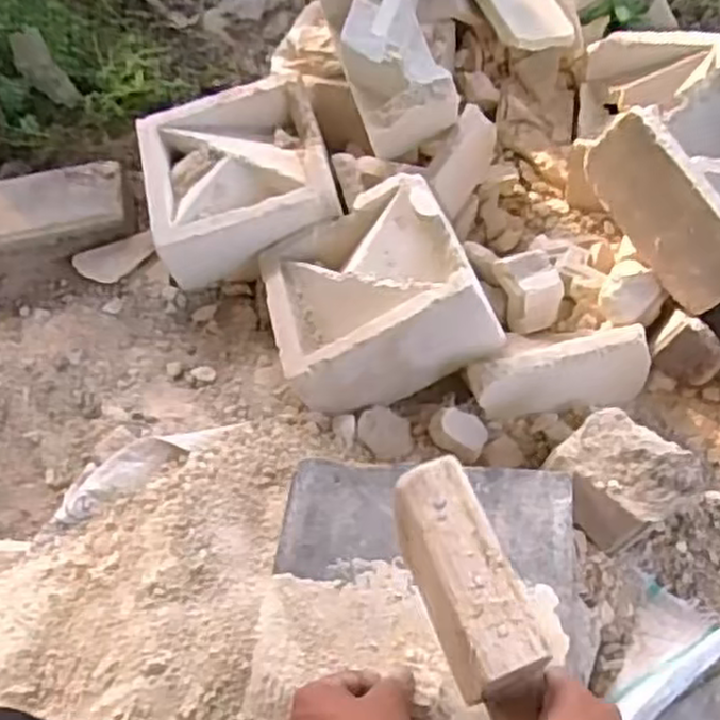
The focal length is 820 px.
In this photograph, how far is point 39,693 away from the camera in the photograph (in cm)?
65.7

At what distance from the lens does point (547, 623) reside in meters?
0.622

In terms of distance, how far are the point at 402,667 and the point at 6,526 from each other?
435 millimetres

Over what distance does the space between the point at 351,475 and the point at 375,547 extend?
71 millimetres

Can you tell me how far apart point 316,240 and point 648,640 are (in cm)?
51.6

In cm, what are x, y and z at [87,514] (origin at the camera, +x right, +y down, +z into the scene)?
(-25.2, 14.4, 77.2)

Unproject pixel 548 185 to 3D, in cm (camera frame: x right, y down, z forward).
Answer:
(23.7, -21.9, 102.3)

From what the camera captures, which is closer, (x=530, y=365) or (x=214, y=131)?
(x=530, y=365)

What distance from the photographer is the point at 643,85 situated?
1.023m

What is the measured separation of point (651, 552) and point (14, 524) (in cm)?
60.8

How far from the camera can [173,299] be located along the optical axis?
3.095 ft

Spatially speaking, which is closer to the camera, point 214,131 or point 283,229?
point 283,229

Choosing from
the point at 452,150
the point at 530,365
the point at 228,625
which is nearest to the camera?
the point at 228,625

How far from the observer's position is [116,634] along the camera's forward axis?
66.5 cm

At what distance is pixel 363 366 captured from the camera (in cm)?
78.1

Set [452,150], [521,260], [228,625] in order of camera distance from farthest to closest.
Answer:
[452,150] > [521,260] > [228,625]

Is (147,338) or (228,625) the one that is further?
(147,338)

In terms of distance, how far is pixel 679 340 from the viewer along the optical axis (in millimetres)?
794

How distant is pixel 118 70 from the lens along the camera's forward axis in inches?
42.45

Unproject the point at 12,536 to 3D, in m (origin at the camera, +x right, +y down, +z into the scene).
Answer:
(-0.335, 0.171, 0.807)

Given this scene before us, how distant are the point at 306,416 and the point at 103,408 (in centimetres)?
21.3

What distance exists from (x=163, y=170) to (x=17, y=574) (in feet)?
1.529

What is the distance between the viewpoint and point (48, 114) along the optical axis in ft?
3.708
